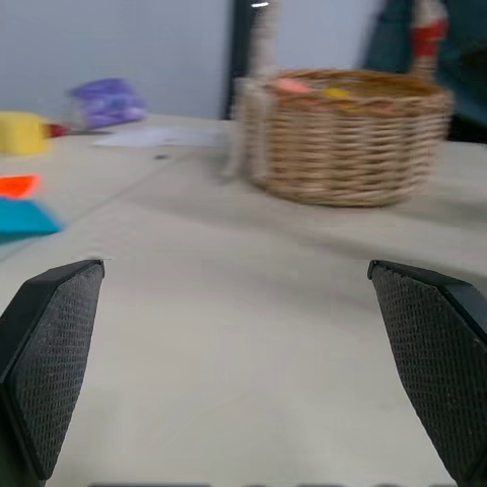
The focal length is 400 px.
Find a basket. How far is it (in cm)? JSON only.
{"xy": [344, 131], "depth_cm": 35.6}
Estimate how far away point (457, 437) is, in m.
0.068
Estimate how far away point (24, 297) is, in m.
0.073
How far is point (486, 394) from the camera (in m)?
0.061
